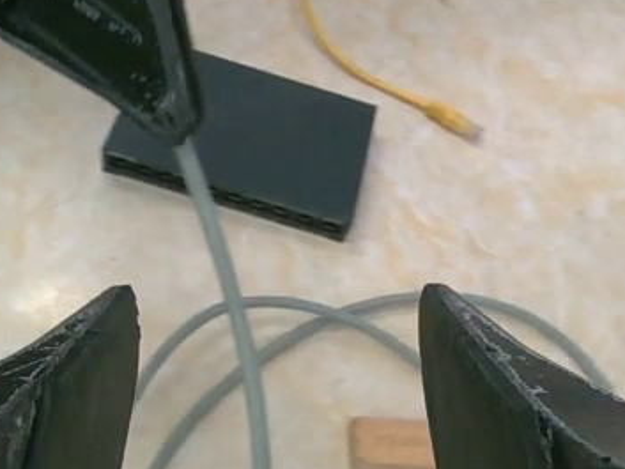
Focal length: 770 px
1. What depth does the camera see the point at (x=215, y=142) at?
18.7 inches.
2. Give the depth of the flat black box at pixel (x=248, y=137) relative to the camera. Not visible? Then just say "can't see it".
19.1 inches.
